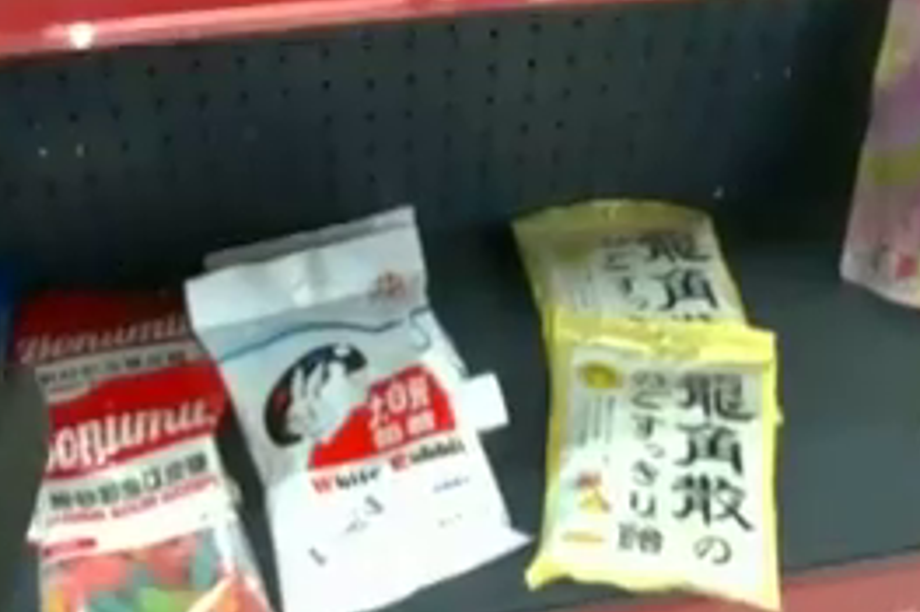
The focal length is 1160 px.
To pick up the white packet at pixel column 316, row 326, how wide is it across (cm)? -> 12.3 cm.
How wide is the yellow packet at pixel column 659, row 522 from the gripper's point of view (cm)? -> 12.6 cm.
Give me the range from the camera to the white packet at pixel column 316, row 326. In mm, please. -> 665 mm.
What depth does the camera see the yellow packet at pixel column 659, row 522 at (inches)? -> 24.6 in.
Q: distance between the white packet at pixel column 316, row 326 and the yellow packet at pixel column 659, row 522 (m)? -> 0.221 m.
